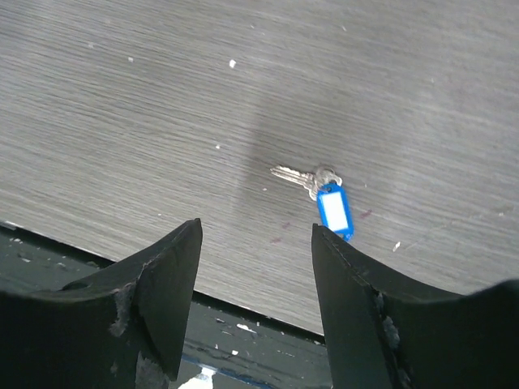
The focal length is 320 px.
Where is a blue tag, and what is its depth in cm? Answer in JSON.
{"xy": [332, 198], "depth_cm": 23.9}
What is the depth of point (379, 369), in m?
0.072
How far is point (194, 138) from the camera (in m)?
0.250
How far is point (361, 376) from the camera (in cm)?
8.2
